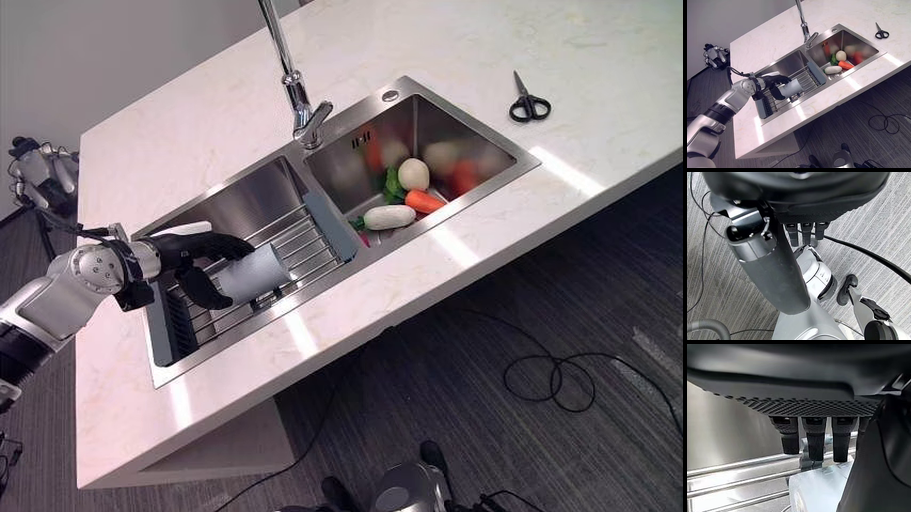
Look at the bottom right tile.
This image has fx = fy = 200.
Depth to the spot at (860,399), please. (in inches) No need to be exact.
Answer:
3 in
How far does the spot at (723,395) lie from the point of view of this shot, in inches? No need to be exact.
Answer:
3 in
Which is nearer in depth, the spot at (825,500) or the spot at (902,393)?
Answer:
The spot at (902,393)
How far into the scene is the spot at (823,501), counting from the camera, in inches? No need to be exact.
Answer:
6 in
